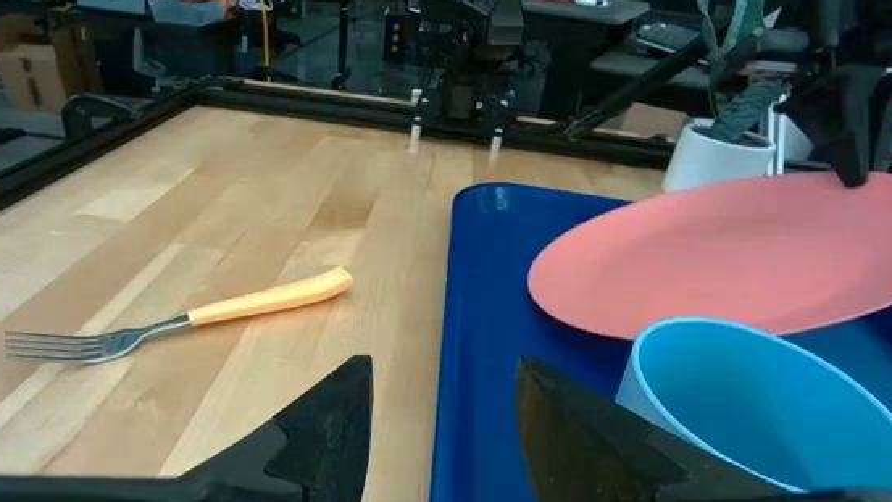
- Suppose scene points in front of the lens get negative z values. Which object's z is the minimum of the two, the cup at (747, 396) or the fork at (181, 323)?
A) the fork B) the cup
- A
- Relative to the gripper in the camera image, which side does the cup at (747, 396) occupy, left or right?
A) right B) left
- A
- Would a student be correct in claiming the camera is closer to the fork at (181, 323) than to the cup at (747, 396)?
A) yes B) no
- B
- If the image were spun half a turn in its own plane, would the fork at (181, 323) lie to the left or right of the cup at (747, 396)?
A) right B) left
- A
